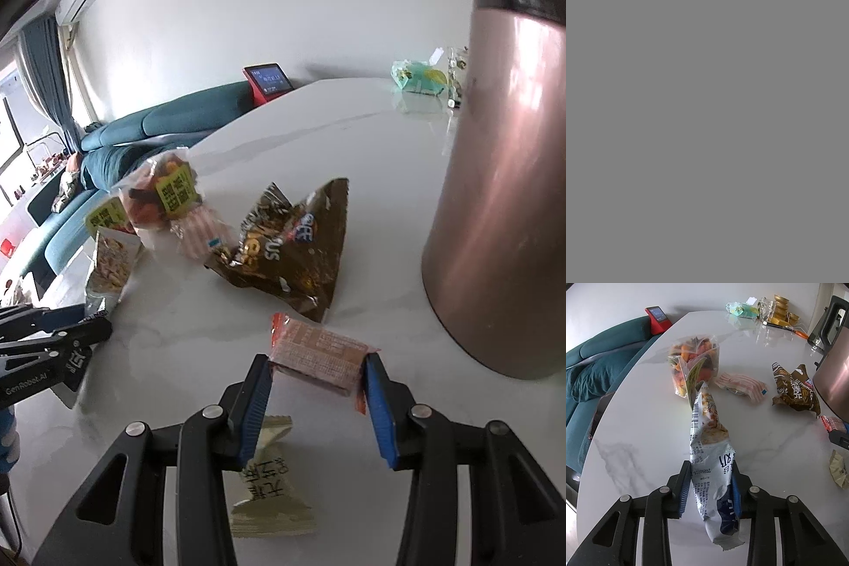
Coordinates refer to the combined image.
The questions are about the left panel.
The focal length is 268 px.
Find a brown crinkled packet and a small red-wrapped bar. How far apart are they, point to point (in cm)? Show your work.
Brown crinkled packet: at (288, 252), depth ≈ 14.7 cm
Small red-wrapped bar: at (319, 357), depth ≈ 11.5 cm
Gap across the image ≈ 5.3 cm
Depth gap = 14.7 − 11.5 = 3.2 cm
Distance = √(gap across the image² + depth gap²) = √(5.3² + 3.2²) = 6.2 cm
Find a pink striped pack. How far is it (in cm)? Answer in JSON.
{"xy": [201, 231], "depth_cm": 19.4}
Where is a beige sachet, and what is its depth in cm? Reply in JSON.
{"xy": [266, 487], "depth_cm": 9.2}
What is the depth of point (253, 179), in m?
0.265
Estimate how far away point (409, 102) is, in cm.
41.6
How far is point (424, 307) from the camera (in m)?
0.158
